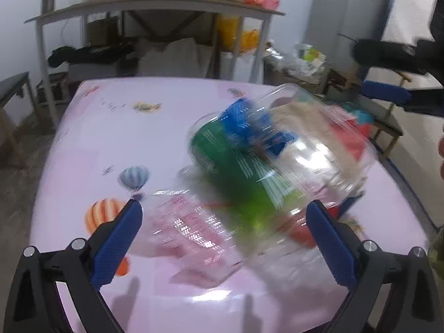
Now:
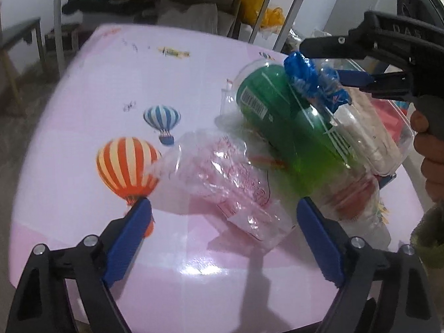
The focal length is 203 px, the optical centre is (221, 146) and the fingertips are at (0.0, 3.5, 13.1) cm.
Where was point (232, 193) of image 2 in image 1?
[184, 239]
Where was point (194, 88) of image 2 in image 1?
[162, 143]
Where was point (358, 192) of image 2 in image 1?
[296, 226]
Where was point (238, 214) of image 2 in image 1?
[189, 255]
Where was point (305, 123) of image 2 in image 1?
[239, 173]
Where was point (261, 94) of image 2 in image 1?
[207, 150]
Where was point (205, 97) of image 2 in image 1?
[171, 150]
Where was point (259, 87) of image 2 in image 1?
[204, 144]
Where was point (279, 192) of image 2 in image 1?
[227, 232]
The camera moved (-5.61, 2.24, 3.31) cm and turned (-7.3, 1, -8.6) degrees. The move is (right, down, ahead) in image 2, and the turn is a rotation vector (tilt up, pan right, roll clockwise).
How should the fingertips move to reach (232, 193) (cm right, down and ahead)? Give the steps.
Match in image 1: (184, 239)
Lens distortion: too large to triangulate
Depth by eye ≈ 14.3 cm
Right of the camera = (x - centre x) × depth / focal length = (232 - 221) × 14.3 / 203 = 0.8 cm
Down from the camera = (y - centre y) × depth / focal length = (193 - 146) × 14.3 / 203 = 3.3 cm
From the fingertips = (right, down, depth) - fingertips = (0.8, 3.3, 14.3) - (0.0, 3.5, 13.1) = (0.8, -0.2, 1.2) cm
Is that point where the fingertips would close? maybe
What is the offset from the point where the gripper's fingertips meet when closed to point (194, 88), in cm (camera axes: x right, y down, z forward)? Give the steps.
Match in image 1: (162, 143)
Lens distortion: small
Without the rotation = (162, 143) rotated by (7.3, -1, 8.6) degrees = (160, 108)
Disparity in x = 160 - 194 = -34 px
Pixels from centre = 160 - 221 = -61 px
Depth = (focal length × move right - pixels from centre × move ahead) / disparity = (203 × (-5.61) - (-61) × 3.31) / (-34) = (-1138.83 - (-201.91)) / (-34) = -936.92 / (-34) = 27.6 cm
Right of the camera ≈ -3.7 cm
Down from the camera ≈ -8.3 cm
From the fingertips = (right, down, depth) - fingertips = (-3.7, -8.3, 27.6) - (0.0, 3.5, 13.1) = (-3.7, -11.8, 14.5) cm
Is that point where the fingertips would close? no
